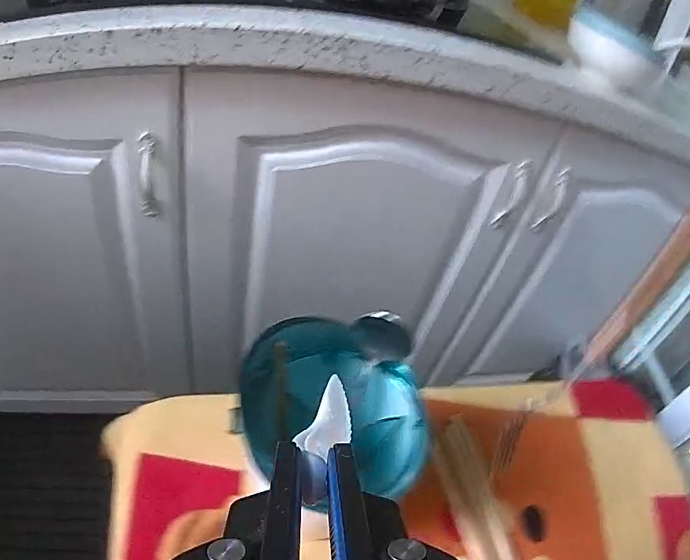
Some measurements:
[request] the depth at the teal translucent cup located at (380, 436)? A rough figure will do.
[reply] Approximately 31 cm
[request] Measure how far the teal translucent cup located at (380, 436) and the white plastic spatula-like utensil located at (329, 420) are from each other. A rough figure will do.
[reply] Approximately 18 cm
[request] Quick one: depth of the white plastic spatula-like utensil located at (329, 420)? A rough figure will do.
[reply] Approximately 14 cm
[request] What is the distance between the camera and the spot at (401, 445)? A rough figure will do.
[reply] Approximately 30 cm
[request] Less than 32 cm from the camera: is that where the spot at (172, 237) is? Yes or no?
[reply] No
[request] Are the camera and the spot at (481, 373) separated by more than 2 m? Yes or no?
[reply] No
